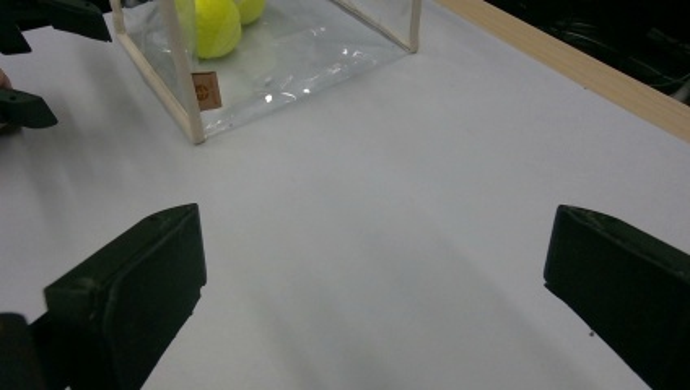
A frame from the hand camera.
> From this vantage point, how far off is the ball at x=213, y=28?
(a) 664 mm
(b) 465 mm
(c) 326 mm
(c)
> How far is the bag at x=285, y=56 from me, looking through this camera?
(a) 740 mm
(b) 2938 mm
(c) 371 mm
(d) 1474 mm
(c)
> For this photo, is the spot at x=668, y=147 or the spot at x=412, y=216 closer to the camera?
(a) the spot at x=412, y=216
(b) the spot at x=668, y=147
(a)
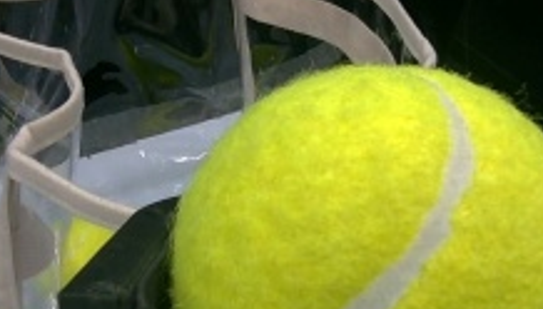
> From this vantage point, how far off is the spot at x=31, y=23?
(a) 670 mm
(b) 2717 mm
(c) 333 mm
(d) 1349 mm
(c)
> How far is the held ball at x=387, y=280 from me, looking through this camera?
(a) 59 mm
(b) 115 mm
(a)
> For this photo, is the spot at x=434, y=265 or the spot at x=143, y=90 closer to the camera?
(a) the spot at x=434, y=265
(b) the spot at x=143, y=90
(a)
